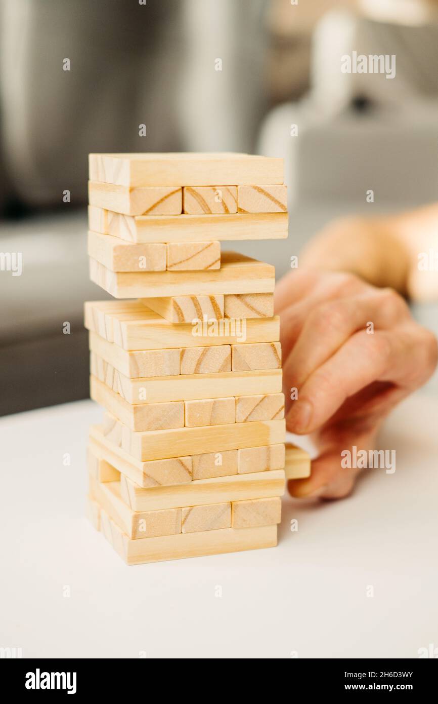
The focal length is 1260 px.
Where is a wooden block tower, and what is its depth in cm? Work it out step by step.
Position in the image: (186, 356)
Endpoints: (180, 153), (189, 556)
Apparent size = sqrt((189 - 180)^2 + (556 - 153)^2) = 403 px
Physical size ≈ 18.2 cm
Depth = focal length * physical size / apparent size = 1260 * 18.2 / 403 = 56.9 cm
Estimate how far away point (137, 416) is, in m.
0.562
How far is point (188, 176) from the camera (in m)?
0.550
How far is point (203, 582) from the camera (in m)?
0.553
